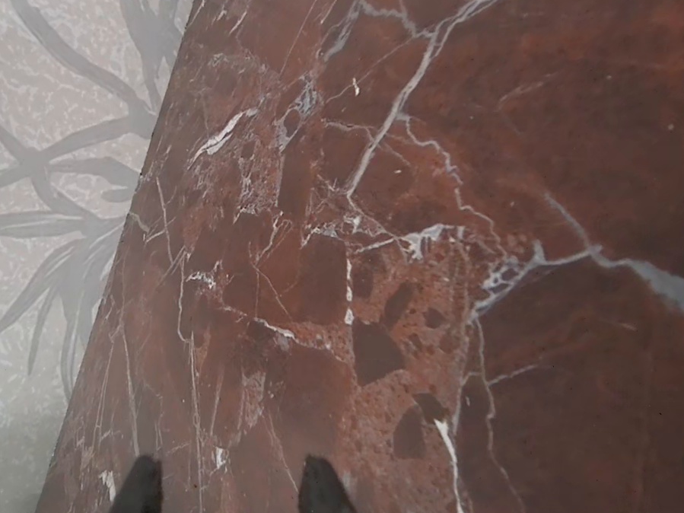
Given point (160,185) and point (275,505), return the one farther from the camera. Point (160,185) sits farther back.
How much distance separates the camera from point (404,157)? I'd say 23.0 cm.
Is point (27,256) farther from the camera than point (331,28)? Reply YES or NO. YES
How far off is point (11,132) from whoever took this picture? 56.1 cm or so.
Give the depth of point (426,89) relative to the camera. Close to 22.9 cm.
